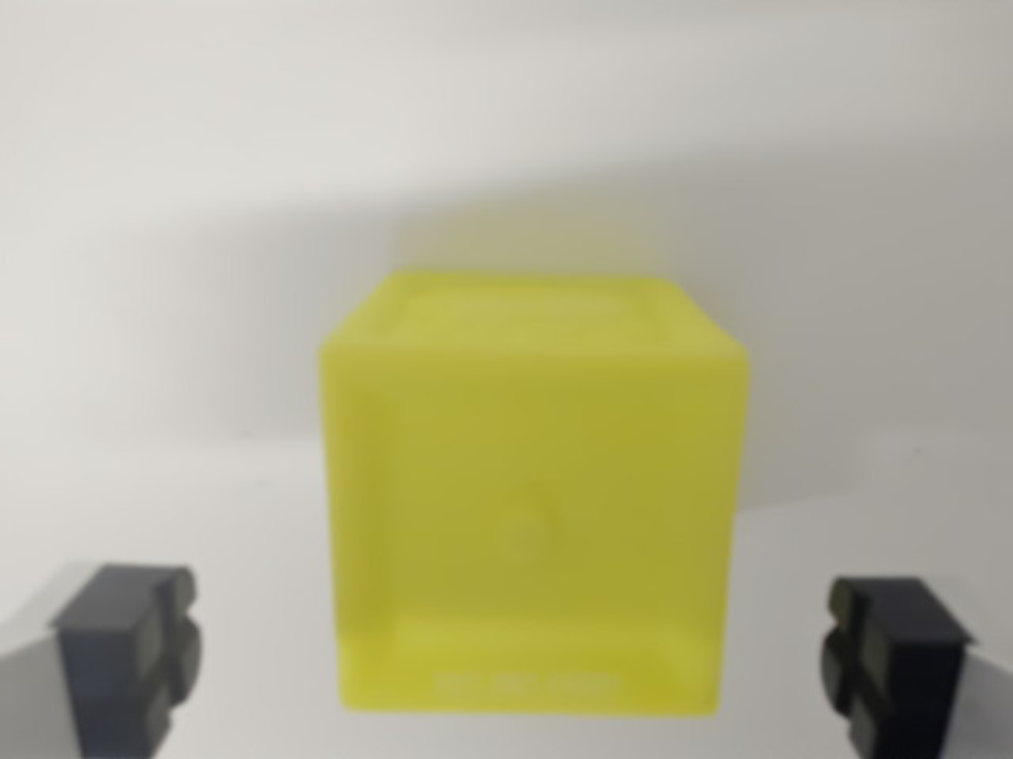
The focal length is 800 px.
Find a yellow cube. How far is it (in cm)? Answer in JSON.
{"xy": [532, 430], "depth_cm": 10.5}
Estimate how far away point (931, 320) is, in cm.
15.3
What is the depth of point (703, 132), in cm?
14.3
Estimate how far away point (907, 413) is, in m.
0.159
